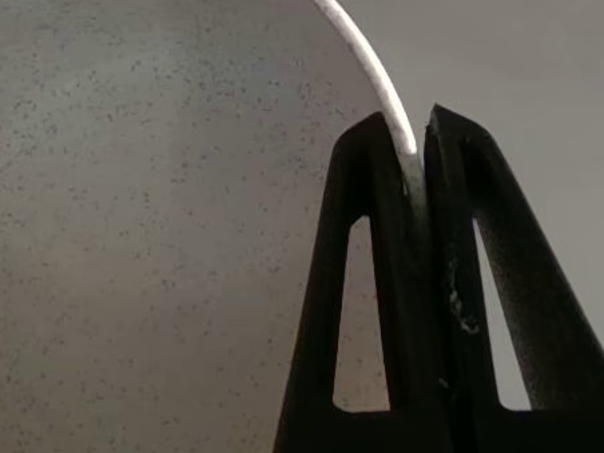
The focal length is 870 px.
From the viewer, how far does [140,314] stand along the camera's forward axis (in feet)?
0.607

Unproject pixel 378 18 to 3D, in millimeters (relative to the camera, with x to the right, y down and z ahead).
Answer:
(26, -70, 283)

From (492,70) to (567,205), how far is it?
51 millimetres

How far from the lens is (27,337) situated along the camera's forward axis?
0.601 ft

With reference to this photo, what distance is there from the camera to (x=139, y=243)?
184mm

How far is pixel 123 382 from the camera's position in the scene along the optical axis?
184 mm

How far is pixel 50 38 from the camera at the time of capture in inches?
6.54

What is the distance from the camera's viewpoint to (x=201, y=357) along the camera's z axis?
0.598 feet

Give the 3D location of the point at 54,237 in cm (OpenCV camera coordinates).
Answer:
(-5.2, 0.2, 18.4)

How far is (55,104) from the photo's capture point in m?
0.175

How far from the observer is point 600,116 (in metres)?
0.267

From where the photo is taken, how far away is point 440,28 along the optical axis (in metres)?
0.277

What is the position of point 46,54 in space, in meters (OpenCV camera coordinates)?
(-0.050, -0.034, 0.168)

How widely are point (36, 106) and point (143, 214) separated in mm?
30
